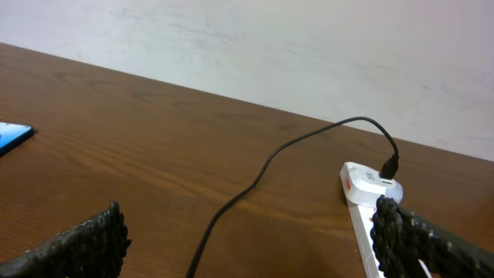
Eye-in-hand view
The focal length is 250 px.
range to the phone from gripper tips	427 mm
